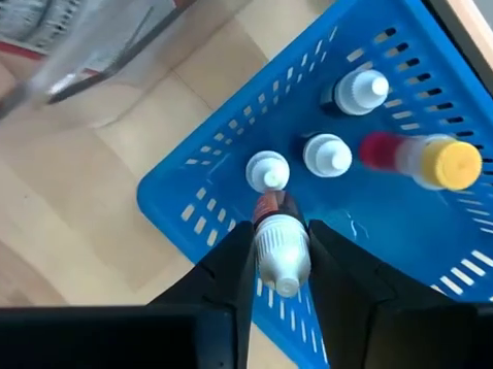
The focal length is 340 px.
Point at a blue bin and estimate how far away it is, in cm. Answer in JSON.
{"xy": [487, 240], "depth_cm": 17.6}
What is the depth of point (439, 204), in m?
0.176
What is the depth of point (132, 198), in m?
0.172
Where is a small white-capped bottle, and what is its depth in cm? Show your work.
Position in the image: (267, 168)
Opposite edges: (245, 171), (289, 171)
Apparent size = 289 - 245 = 44 px
True size ≈ 1.9 cm
Depth = focal length * true size / apparent size = 340 * 1.9 / 44 = 14.7 cm
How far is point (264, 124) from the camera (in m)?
0.164
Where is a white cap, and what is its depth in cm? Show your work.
Position in the image: (326, 152)
Opposite edges: (303, 155), (351, 155)
Apparent size = 351 - 303 = 48 px
True size ≈ 2.0 cm
Depth = focal length * true size / apparent size = 340 * 2.0 / 48 = 14.2 cm
